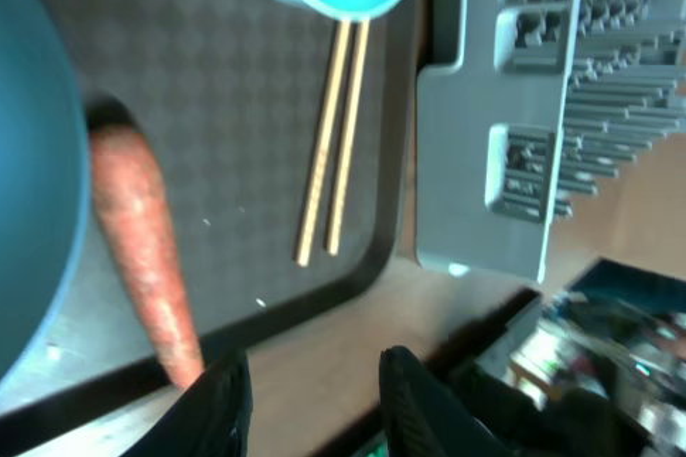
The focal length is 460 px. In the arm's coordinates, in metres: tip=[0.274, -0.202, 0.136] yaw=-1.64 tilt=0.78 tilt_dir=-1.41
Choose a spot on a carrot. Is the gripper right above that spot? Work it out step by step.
Carrot: pixel (129, 183)
Where the gripper would land: (95, 222)
Error right in the picture ≈ 0.012 m
Error up in the picture ≈ 0.016 m
Picture right, in the arm's axes = (cos(yaw), sin(yaw)) = (cos(-1.64), sin(-1.64)) = (-0.069, -0.998)
Picture up, in the arm's axes = (-sin(yaw), cos(yaw)) = (0.998, -0.069)
Move = error right * picture right + error up * picture up = 0.012 * (-0.069, -0.998) + 0.016 * (0.998, -0.069) = (0.015, -0.013) m
New position = tip + move = (0.274, -0.202) + (0.015, -0.013) = (0.289, -0.215) m
Length of the move = sqrt(0.015^2 + (-0.013)^2) = 0.01985 m
Lined up (within 0.02 m)? 0.01985 < 0.02, so yes
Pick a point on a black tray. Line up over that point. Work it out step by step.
Black tray: pixel (194, 51)
Where the gripper would land: (95, 222)
Error right in the picture ≈ 0.057 m
Error up in the picture ≈ 0.066 m
Picture right, in the arm's axes = (cos(yaw), sin(yaw)) = (cos(-1.64), sin(-1.64)) = (-0.069, -0.998)
Picture up, in the arm's axes = (-sin(yaw), cos(yaw)) = (0.998, -0.069)
Move = error right * picture right + error up * picture up = 0.057 * (-0.069, -0.998) + 0.066 * (0.998, -0.069) = (0.062, -0.061) m
New position = tip + move = (0.274, -0.202) + (0.062, -0.061) = (0.336, -0.263) m
Length of the move = sqrt(0.062^2 + (-0.061)^2) = 0.087 m
Lined up before the move (within 0.02 m)? 0.087 >= 0.02, so no
